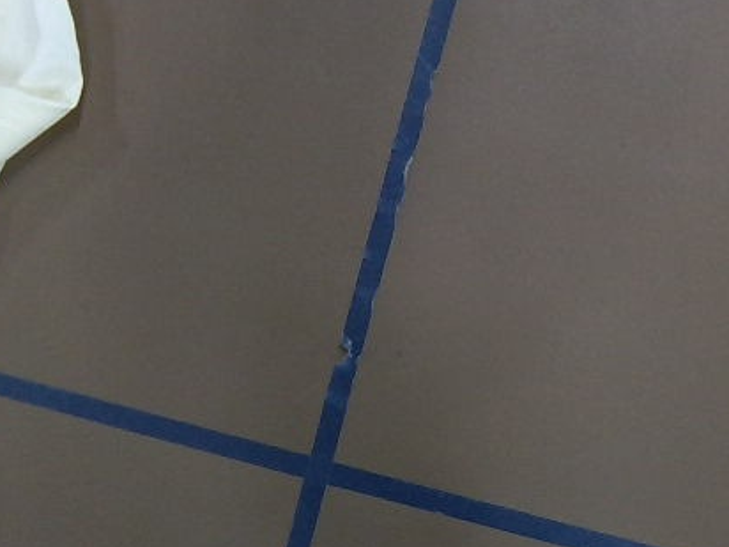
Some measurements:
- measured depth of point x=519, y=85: 0.341 m
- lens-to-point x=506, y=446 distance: 0.349 m
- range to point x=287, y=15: 0.351 m
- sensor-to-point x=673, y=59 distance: 0.333 m
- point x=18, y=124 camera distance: 0.354 m
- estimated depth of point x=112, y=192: 0.364 m
